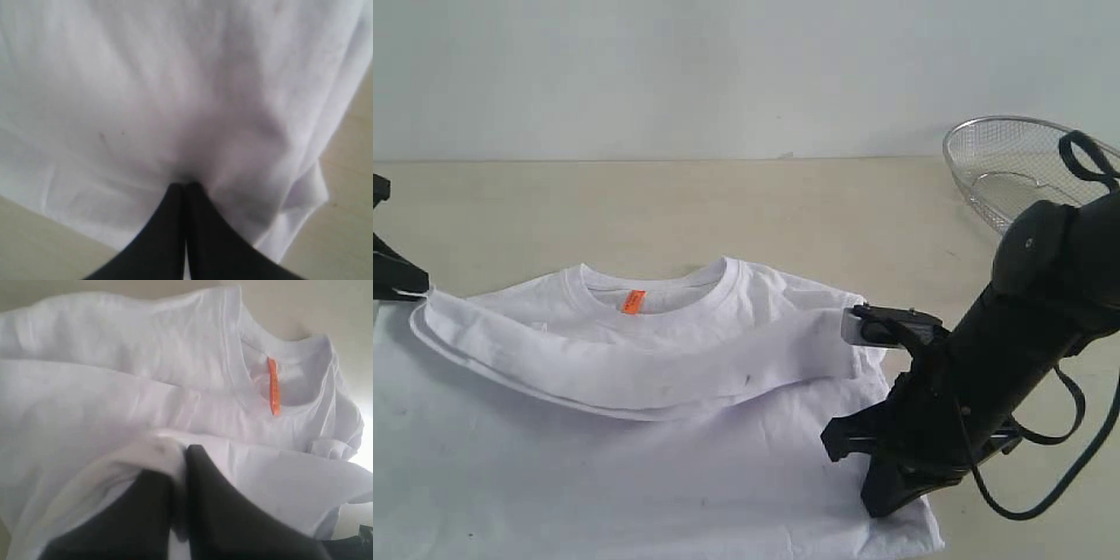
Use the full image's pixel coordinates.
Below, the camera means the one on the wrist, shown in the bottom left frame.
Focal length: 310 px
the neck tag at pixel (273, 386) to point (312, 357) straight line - 9.3 centimetres.
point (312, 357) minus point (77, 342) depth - 17.4 centimetres.
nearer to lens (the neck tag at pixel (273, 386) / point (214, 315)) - Point (214, 315).
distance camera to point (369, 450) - 56.6 centimetres.
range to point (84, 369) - 16.9 centimetres.
